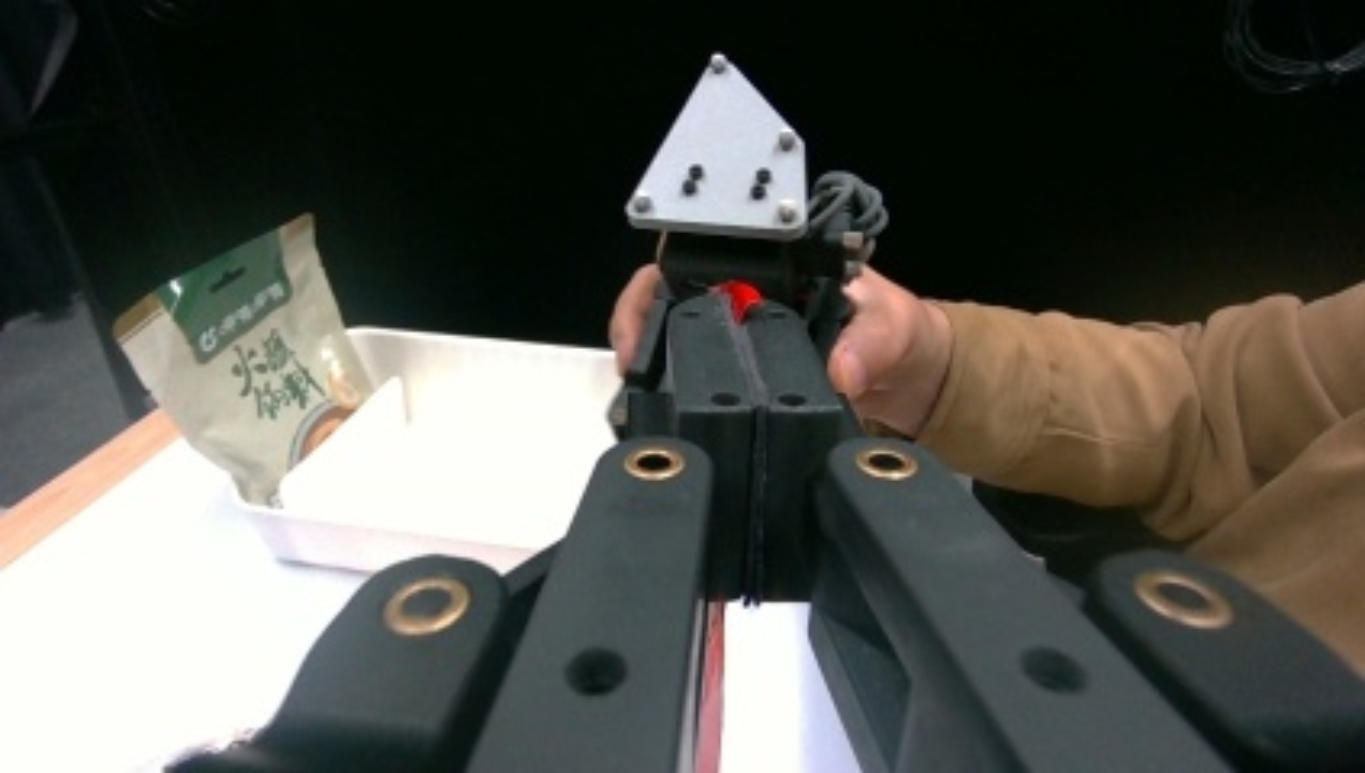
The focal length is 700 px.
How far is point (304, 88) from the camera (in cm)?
104.1
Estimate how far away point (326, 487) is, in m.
0.417
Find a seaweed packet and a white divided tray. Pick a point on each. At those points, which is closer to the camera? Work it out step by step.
Seaweed packet: at (233, 343), depth ~ 38.3 cm
White divided tray: at (449, 475), depth ~ 48.4 cm
Depths: 38.3 < 48.4
Answer: seaweed packet
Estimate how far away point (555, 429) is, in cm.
49.0
